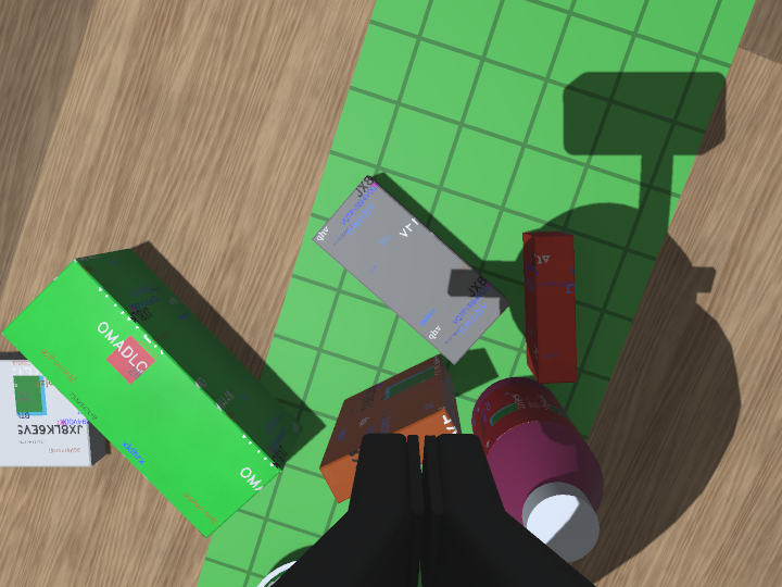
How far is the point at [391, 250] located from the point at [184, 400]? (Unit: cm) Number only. 13.5
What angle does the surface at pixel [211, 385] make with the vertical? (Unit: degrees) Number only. 0
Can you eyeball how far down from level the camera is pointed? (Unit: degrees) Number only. 82
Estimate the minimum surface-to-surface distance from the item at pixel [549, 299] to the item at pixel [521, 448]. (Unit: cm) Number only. 0.8
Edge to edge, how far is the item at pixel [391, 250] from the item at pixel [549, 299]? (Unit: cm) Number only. 1.2
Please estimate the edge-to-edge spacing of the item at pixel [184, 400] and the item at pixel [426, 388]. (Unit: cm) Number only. 3.1
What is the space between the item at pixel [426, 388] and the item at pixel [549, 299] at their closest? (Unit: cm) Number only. 4.6
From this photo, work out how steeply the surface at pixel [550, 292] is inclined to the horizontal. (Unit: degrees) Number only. 0
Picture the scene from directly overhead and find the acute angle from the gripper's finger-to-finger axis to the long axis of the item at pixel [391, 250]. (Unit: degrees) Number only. 40
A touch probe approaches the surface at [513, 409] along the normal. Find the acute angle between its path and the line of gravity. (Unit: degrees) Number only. 90
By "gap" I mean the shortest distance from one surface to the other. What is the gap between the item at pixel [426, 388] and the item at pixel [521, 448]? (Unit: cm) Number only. 1.9
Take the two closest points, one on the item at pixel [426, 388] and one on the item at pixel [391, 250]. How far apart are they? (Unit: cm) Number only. 0.6
